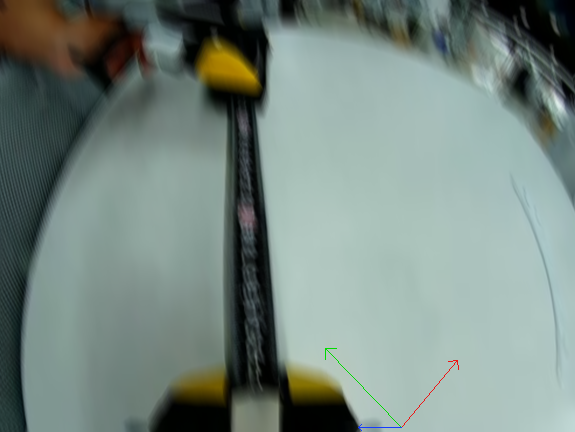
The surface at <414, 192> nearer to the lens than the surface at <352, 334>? no
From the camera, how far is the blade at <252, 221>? 0.141 m
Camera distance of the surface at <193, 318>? 0.123 m
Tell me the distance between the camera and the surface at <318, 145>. 0.201 m
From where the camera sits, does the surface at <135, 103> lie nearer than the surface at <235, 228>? no
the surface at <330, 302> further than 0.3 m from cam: no
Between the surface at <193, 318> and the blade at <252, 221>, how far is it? 0.066 m
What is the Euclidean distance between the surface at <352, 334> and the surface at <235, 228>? 0.092 m
